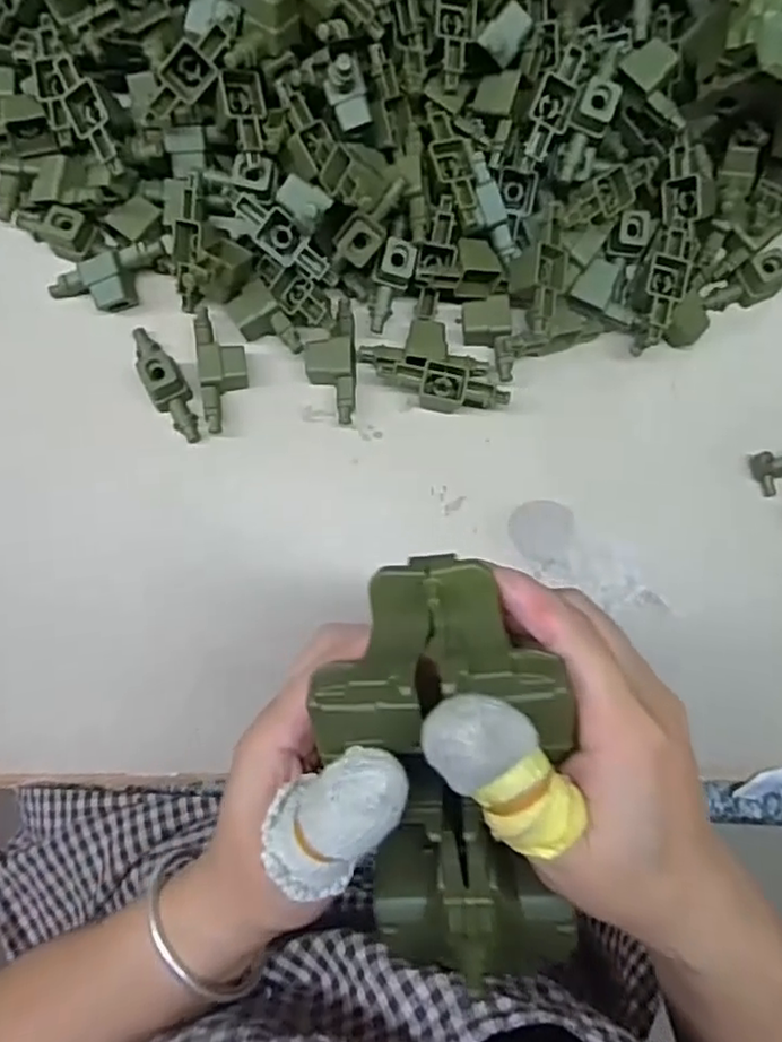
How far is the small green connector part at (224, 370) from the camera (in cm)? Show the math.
Opposite edges: (203, 306), (217, 434)
True size ~ 6.7 cm
Apparent size = sqrt((217 - 203)**2 + (434 - 306)**2) = 129 px
Focal length ~ 750 px
Depth = focal length * true size / apparent size = 750 * 6.7 / 129 = 39.0 cm
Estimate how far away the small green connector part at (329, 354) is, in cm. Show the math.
Opposite edges: (341, 297), (341, 425)
True size ~ 6.7 cm
Apparent size = 425 - 297 = 128 px
Depth = focal length * true size / apparent size = 750 * 6.7 / 128 = 39.3 cm
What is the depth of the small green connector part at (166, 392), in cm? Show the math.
Opposite edges: (135, 329), (197, 442)
True size ~ 6.7 cm
Apparent size = sqrt((197 - 135)**2 + (442 - 329)**2) = 129 px
Depth = focal length * true size / apparent size = 750 * 6.7 / 129 = 39.0 cm
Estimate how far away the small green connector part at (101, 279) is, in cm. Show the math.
Opposite edges: (49, 288), (168, 254)
True size ~ 6.5 cm
Apparent size = sqrt((168 - 49)**2 + (288 - 254)**2) = 124 px
Depth = focal length * true size / apparent size = 750 * 6.5 / 124 = 39.3 cm
